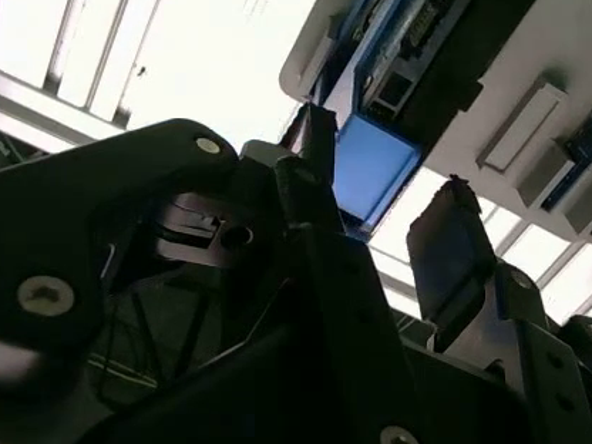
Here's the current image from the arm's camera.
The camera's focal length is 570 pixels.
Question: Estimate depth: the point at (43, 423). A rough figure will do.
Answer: 0.06 metres, roughly.

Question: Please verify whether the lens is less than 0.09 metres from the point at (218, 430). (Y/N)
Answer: Y

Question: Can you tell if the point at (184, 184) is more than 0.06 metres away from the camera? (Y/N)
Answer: Y

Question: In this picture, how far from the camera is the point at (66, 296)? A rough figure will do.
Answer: About 0.07 metres from the camera.

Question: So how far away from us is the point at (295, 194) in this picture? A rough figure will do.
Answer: The point at (295, 194) sits about 0.11 metres away.

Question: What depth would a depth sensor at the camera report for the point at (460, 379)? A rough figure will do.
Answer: The point at (460, 379) sits about 0.09 metres away.

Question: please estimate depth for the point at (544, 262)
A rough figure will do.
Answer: Maybe 0.35 metres.

